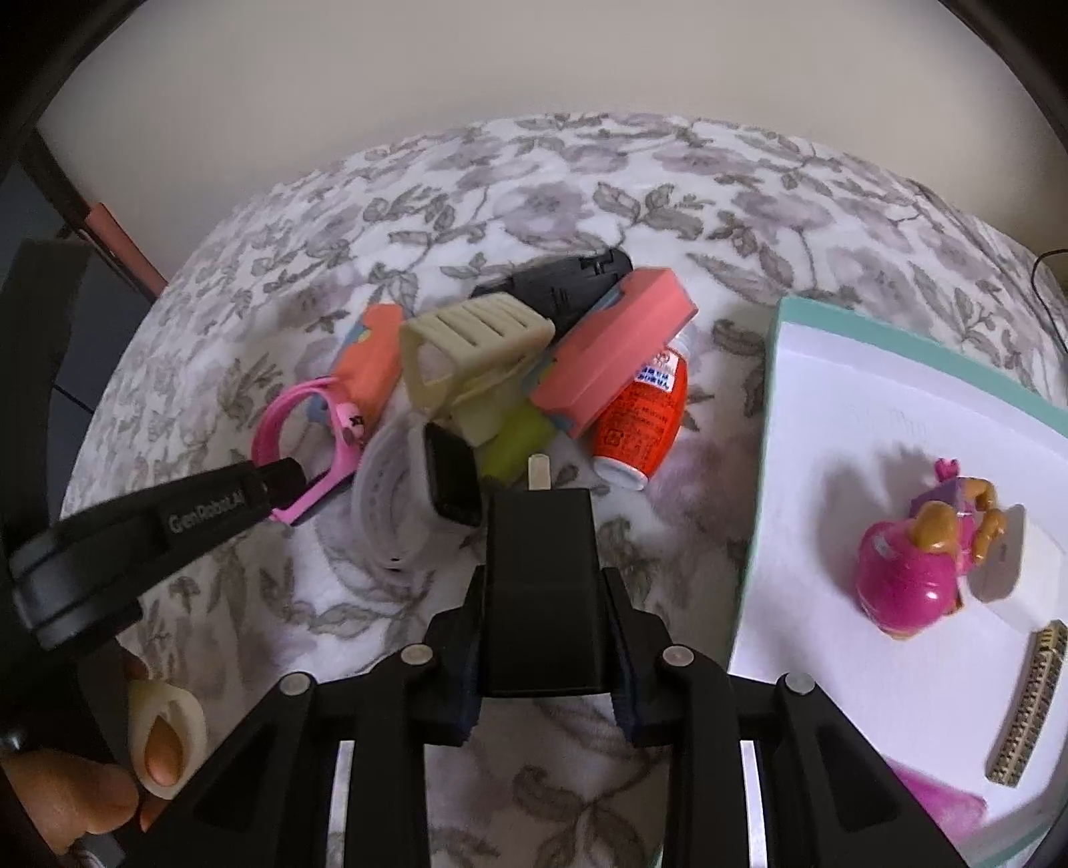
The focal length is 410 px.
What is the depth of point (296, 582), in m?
0.162
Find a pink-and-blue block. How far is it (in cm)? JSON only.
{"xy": [614, 347], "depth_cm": 13.1}
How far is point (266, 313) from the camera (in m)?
0.256
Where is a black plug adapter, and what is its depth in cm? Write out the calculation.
Location: (540, 574)
Edges: (483, 594), (606, 592)
Size in pixels = sqrt((606 - 483)^2 + (594 - 592)^2) = 123 px
Physical size ≈ 2.9 cm
Distance from the camera = focal length * physical size / size in pixels = 410 * 2.9 / 123 = 9.7 cm
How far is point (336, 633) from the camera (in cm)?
14.9
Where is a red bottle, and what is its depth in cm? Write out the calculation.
Location: (644, 414)
Edges: (616, 398), (673, 442)
Size in pixels = sqrt((673 - 616)^2 + (442 - 398)^2) = 72 px
Physical size ≈ 2.6 cm
Distance from the camera = focal length * physical size / size in pixels = 410 * 2.6 / 72 = 14.8 cm
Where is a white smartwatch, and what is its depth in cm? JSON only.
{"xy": [427, 487], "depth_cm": 13.0}
